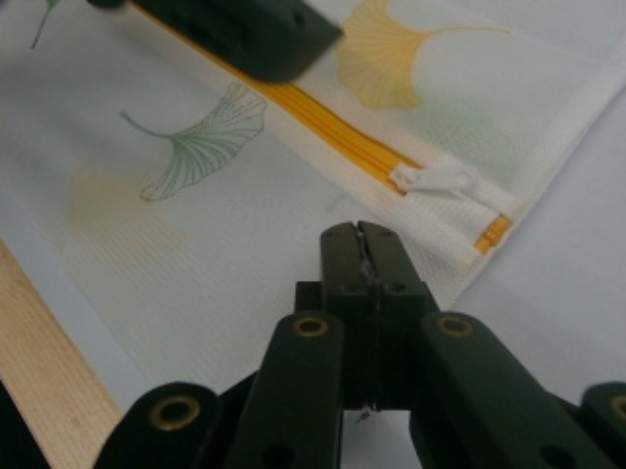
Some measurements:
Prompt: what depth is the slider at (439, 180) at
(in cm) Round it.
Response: Approximately 12 cm.

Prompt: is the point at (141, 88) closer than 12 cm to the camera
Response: Nope.

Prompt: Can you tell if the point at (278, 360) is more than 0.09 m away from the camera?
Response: Nope.

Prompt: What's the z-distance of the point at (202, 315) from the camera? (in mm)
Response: Approximately 127 mm.

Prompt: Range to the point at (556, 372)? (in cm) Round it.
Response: Approximately 10 cm.

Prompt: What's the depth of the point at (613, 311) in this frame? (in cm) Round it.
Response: Approximately 11 cm.

